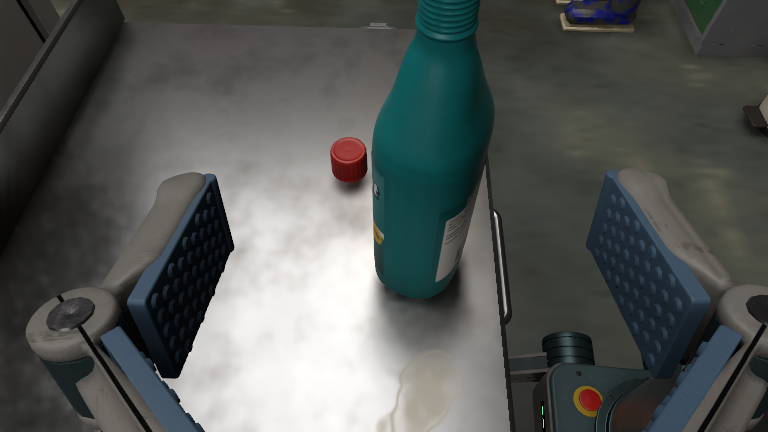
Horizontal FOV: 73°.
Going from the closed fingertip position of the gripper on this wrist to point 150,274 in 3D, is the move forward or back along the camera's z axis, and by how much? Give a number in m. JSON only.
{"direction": "back", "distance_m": 0.035}

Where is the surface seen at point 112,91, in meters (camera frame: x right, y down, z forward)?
(-0.302, -0.139, 0.576)

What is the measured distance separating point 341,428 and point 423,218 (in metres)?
0.169

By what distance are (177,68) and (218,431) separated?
0.413 metres

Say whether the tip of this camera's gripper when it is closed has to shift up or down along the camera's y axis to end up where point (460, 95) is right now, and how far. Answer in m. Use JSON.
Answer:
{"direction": "up", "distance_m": 0.062}

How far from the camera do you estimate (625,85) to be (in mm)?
1816

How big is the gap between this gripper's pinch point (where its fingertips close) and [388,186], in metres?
0.184

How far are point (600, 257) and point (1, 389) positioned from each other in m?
0.448

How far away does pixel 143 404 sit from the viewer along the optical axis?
7.8 centimetres

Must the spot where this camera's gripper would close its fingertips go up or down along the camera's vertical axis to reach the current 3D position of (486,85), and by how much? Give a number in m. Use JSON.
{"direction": "up", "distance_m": 0.074}

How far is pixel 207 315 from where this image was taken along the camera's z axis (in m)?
0.425

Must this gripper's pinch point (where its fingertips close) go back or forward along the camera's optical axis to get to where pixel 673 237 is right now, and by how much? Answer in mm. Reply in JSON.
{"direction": "back", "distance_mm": 31}

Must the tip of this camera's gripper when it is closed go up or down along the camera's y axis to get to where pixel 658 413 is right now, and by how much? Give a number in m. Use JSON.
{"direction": "down", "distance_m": 0.031}

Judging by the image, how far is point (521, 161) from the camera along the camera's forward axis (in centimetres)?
161.7

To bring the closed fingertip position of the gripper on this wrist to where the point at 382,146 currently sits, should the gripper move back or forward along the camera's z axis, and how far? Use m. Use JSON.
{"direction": "forward", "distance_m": 0.165}

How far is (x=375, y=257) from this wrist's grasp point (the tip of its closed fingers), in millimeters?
283

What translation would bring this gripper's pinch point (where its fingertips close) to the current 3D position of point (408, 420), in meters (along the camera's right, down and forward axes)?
(0.011, 0.152, 0.243)

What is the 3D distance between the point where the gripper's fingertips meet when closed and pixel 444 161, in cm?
15.9

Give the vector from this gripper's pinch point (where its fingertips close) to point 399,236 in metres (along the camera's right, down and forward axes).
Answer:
(0.004, 0.016, 0.222)

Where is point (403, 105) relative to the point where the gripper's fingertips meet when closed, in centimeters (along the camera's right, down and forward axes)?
(0.4, -5.8, 14.6)
